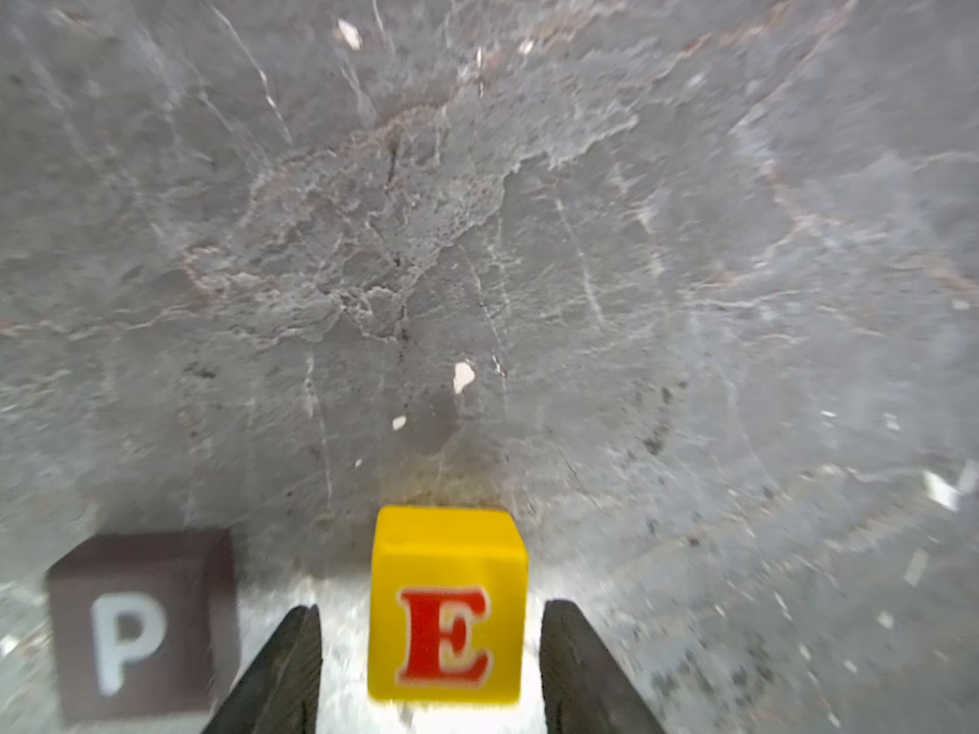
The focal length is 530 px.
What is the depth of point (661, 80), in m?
0.113
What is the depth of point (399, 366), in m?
0.116
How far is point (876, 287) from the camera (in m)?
0.118
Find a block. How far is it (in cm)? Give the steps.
Position in the image: (451, 555)
Endpoints: (370, 602), (525, 608)
Size in pixels = sqrt((525 - 370)^2 + (608 - 602)^2) = 155 px
Actual size: about 2.9 cm
Distance from the camera = focal length * actual size / size in pixels = 530 * 2.9 / 155 = 9.9 cm
